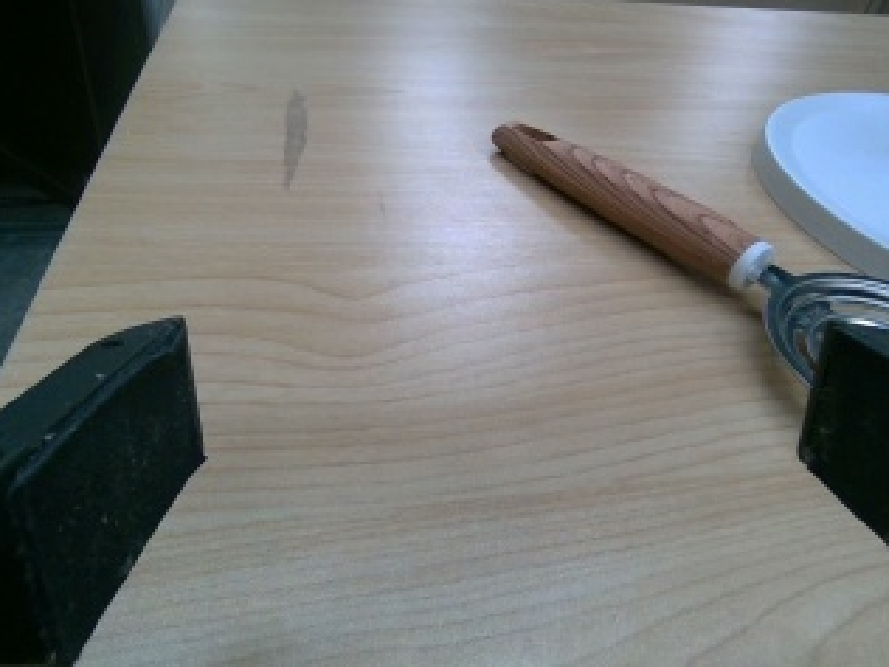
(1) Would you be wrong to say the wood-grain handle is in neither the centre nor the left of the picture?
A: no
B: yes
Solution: A
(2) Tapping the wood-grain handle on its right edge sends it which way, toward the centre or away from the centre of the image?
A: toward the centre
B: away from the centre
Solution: A
